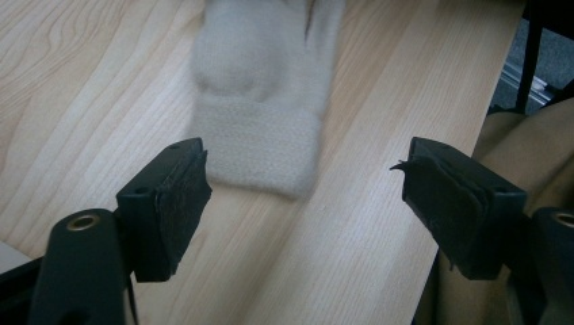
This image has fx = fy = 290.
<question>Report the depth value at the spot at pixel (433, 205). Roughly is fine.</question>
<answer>0.09 m.</answer>
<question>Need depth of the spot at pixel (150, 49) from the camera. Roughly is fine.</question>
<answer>0.19 m.</answer>
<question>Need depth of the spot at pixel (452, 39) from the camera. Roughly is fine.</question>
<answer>0.23 m.</answer>
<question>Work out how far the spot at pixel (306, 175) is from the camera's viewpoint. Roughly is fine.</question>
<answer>0.18 m.</answer>
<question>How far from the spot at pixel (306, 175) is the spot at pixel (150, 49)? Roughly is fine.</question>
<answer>0.13 m.</answer>
